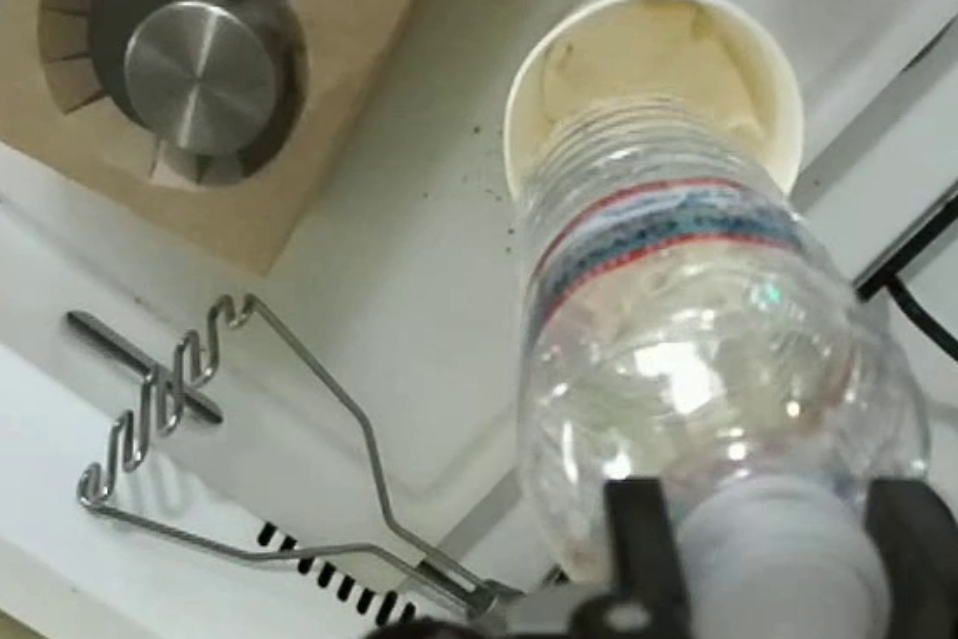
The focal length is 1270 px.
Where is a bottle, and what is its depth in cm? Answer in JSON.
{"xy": [716, 378], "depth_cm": 19.3}
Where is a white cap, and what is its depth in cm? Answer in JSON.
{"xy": [785, 572], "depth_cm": 15.9}
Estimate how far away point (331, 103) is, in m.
0.39
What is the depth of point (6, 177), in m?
0.49
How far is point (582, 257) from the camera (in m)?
0.23
